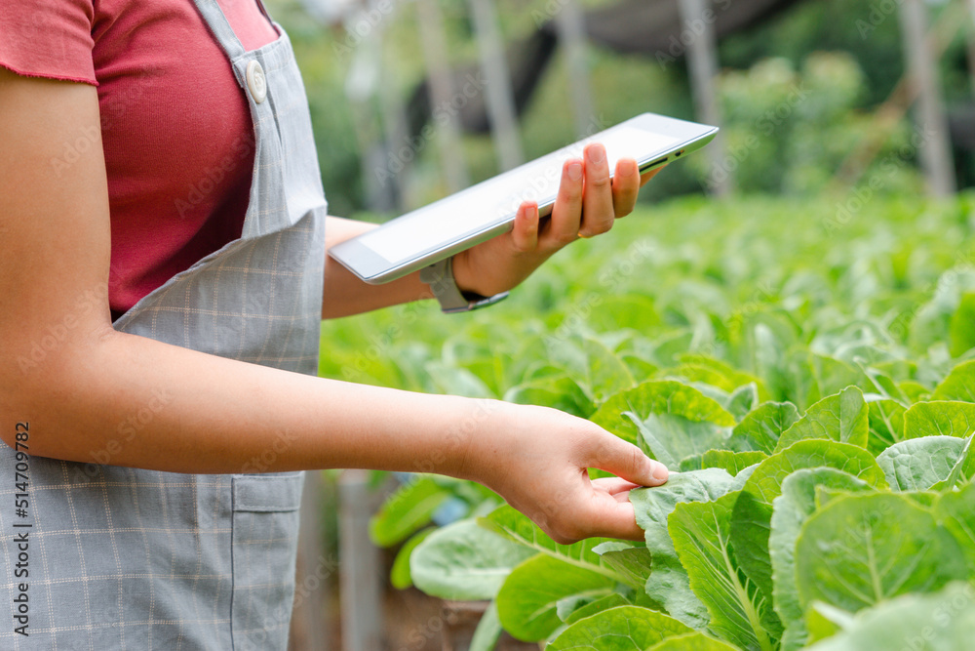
the wristwatch breadth ... 33 mm.
physical length of the digital tablet ... 223 mm.
the digital tablet depth (from camera) ... 729 mm.
